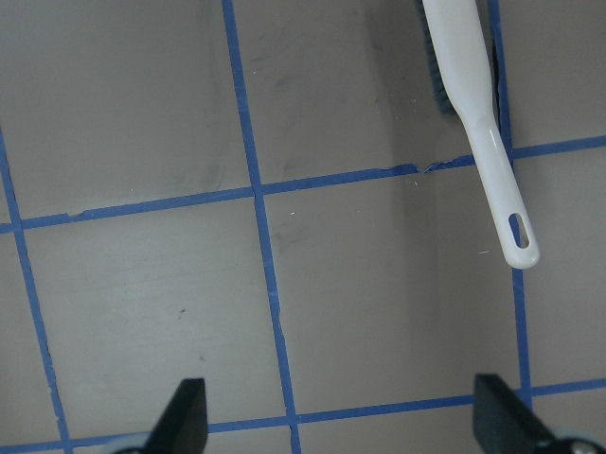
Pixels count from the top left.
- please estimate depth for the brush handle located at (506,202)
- 0.34 m from the camera.
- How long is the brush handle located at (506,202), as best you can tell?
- 0.12 m, roughly.
